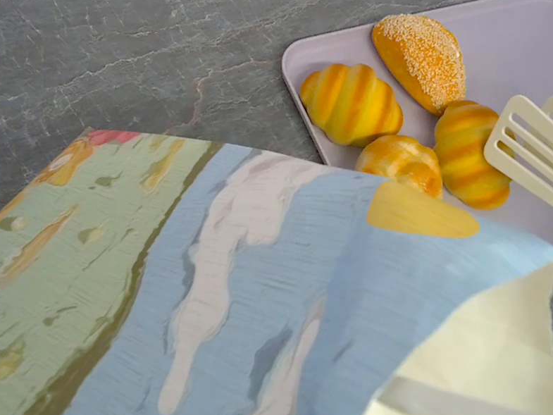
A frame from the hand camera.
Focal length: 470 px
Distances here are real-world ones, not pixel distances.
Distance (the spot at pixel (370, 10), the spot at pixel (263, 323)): 16.9 inches
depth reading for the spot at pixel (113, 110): 16.2 inches
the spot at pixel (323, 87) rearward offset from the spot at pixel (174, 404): 9.6 inches
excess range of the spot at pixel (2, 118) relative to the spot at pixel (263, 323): 9.2 inches
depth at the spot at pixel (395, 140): 14.9 inches
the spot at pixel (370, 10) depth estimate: 19.8 inches
